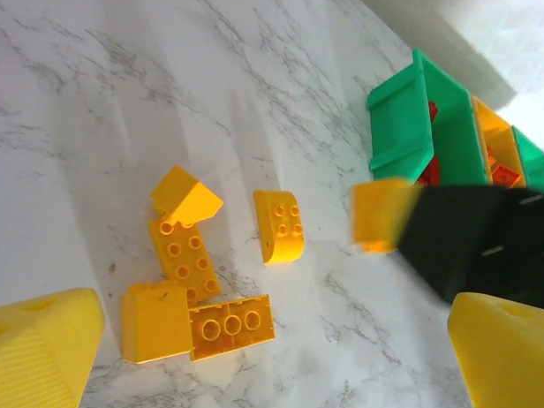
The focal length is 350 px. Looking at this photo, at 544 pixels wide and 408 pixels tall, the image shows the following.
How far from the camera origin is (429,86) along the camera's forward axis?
434mm

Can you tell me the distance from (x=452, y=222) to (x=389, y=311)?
0.772ft

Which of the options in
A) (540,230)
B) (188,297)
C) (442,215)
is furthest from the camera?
(188,297)

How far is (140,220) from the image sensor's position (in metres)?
0.24

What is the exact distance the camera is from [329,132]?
386 mm

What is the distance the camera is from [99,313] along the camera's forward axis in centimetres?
9.5

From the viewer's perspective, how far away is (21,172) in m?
0.21

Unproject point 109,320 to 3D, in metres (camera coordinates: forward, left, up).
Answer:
(0.211, 0.099, -0.071)

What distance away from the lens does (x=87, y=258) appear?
0.21 metres

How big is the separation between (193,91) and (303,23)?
0.20 m

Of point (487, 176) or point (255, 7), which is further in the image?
point (487, 176)

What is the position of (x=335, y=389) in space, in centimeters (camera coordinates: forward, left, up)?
(29.3, -5.4, -15.8)

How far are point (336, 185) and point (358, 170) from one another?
4.6cm

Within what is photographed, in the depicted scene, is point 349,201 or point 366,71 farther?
point 366,71

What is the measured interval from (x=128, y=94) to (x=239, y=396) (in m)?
0.24

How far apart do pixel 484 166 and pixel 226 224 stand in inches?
12.71

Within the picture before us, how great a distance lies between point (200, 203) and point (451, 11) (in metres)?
0.54

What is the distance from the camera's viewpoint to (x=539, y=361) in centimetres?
6.8

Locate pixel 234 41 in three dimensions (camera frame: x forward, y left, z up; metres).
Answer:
(0.340, 0.037, 0.161)

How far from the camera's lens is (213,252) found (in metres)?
0.26

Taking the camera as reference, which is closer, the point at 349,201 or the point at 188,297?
the point at 188,297

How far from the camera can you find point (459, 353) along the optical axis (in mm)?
94

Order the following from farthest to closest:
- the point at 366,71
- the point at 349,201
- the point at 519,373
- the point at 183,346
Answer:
the point at 366,71, the point at 349,201, the point at 183,346, the point at 519,373
